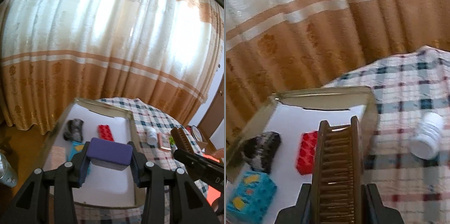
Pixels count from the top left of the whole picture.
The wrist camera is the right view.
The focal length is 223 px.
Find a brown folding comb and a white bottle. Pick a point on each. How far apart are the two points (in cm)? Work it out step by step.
Brown folding comb: pixel (337, 198), depth ≈ 10.1 cm
White bottle: pixel (427, 135), depth ≈ 24.5 cm
Gap in the image plane ≈ 10.9 cm
Depth gap = 24.5 − 10.1 = 14.4 cm
Total distance = √(gap in the image plane² + depth gap²) = √(10.9² + 14.4²) = 18.1 cm
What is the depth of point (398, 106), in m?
0.348
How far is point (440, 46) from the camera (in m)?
0.536
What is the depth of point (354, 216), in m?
0.095
